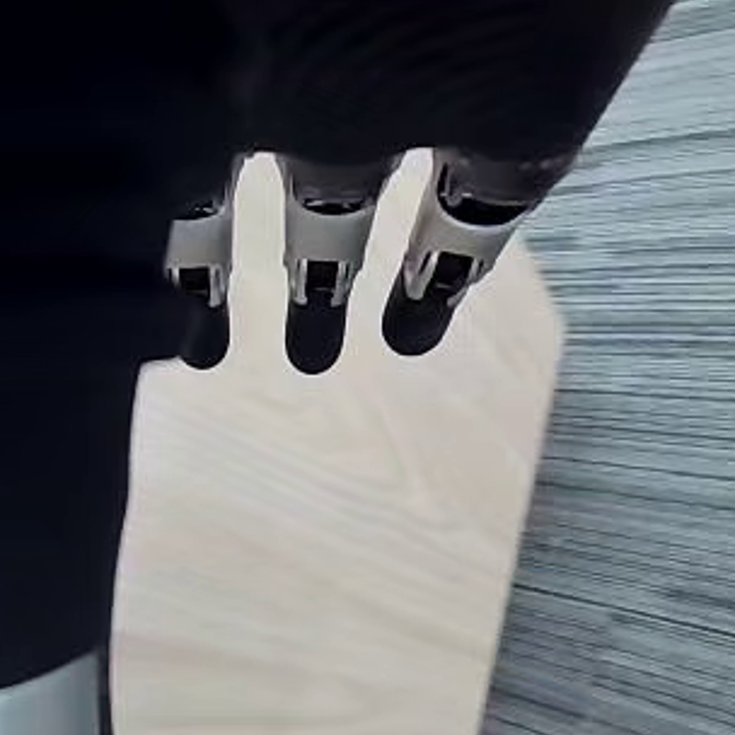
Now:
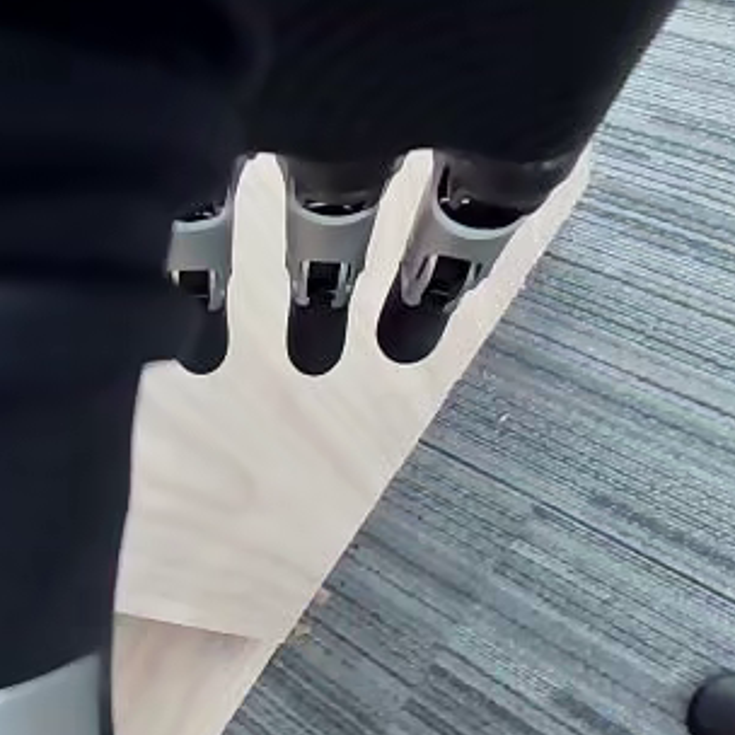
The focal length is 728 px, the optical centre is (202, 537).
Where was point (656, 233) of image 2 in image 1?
[647, 345]
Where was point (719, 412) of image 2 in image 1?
out of view
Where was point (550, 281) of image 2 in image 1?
[560, 411]
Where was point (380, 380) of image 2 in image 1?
[421, 536]
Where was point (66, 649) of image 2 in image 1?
on the gripper
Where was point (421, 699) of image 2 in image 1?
out of view
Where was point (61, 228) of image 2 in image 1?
on the gripper
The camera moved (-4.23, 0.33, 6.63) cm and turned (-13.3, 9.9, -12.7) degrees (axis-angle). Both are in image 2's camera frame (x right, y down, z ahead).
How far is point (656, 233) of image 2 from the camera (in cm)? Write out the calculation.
Same point in image 1: (647, 345)
Lens distortion: small
With the camera's turn undone = (647, 345) rotated by (13.3, -9.9, 12.7) degrees = (562, 269)
Shift in x = 562 − 656 = -94 px
Pixels from centre = 562 − 202 = 360 px
Depth = (focal length × move right − pixels from centre × move ahead) ÷ shift = (728 × (-4.23) − 360 × 6.63) ÷ (-94) = (-3079.44 − 2386.8) ÷ (-94) = -5466.24 ÷ (-94) = 58.2 cm
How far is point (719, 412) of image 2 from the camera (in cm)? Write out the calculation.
Same point in image 1: out of view, so can't triangulate
Estimated depth ≈ 54.5 cm
